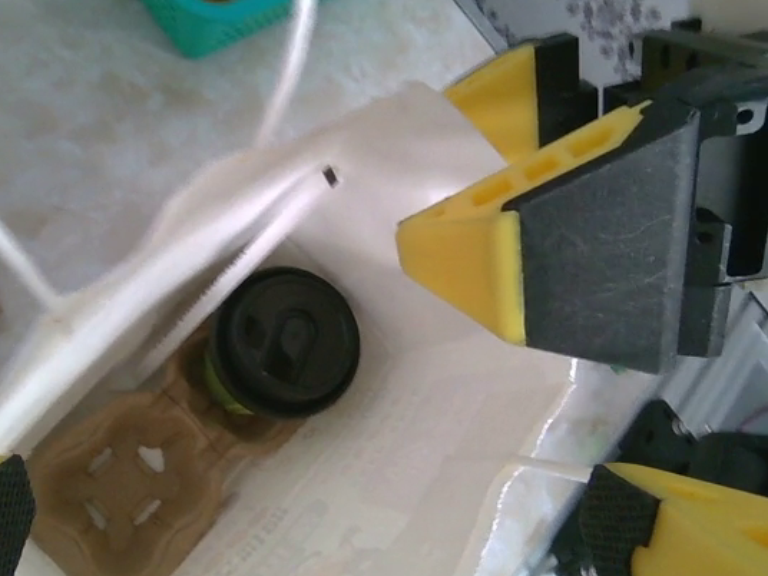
<question>Is the takeout coffee within 4cm of the gripper's line of approach?</question>
<answer>Nope</answer>
<question>With respect to the gripper, is the brown cardboard carrier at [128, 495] located on the left or on the right? Answer in a sentence.</question>
<answer>I'd say left.</answer>
<question>Approach-axis distance from fingertips to the brown cardboard carrier, please. Tell me briefly.</question>
<answer>The brown cardboard carrier: 20.5cm.</answer>
